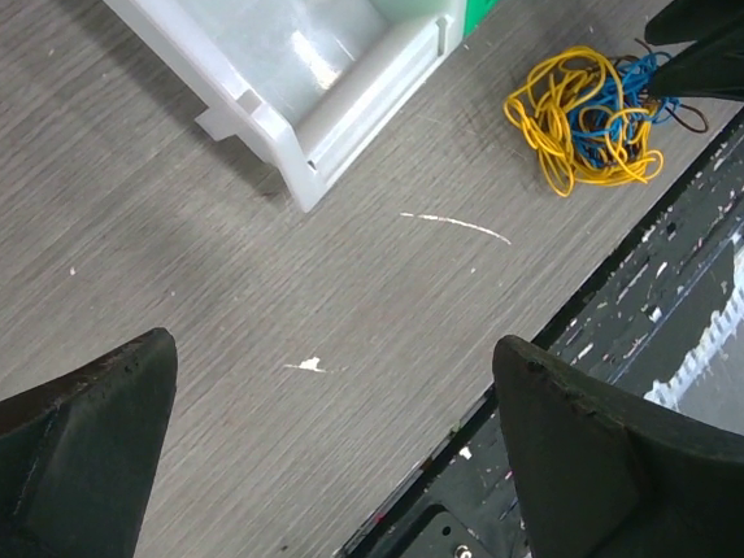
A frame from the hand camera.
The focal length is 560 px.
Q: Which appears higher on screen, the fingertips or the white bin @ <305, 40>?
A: the white bin @ <305, 40>
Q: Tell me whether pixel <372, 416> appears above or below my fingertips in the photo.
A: below
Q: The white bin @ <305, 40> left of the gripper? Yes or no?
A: yes
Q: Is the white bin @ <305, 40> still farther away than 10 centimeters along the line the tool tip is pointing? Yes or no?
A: yes
